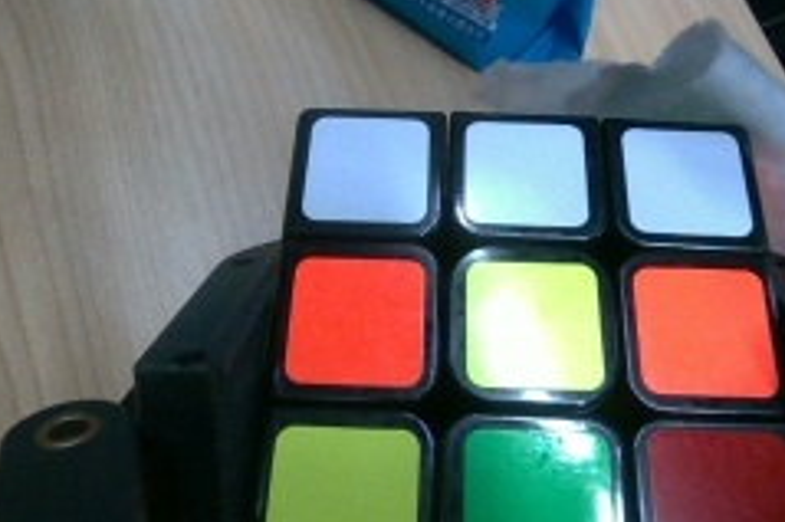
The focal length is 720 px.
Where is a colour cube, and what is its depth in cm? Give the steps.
Position in the image: (527, 448)
Opposite edges: (270, 361), (776, 368)
Size in pixels = √((776 − 270)² + (368 − 361)²) = 506 px
Actual size ≈ 4.8 cm
Depth = focal length × actual size / size in pixels = 720 × 4.8 / 506 = 6.8 cm
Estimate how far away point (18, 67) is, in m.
0.164
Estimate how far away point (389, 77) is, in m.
0.238
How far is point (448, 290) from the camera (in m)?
0.072
